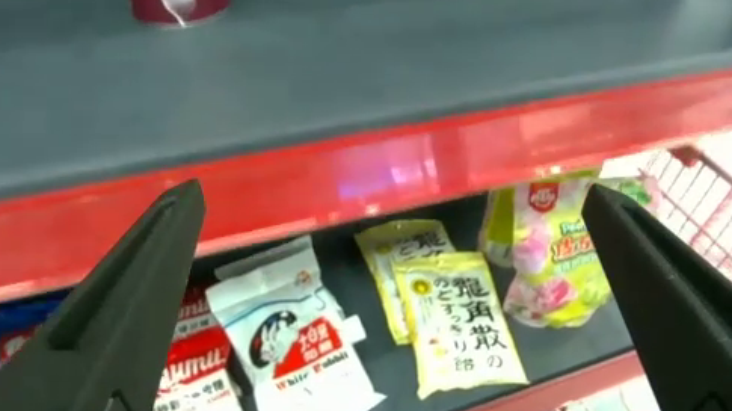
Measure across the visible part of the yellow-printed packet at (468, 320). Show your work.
Actual size ≈ 12.2 cm
Edge pixels: (410, 332), (501, 314)
Size in the image = √((501 − 410)² + (332 − 314)²) = 93 px
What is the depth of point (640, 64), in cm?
27.6
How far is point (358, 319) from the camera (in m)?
0.614
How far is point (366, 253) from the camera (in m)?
0.710
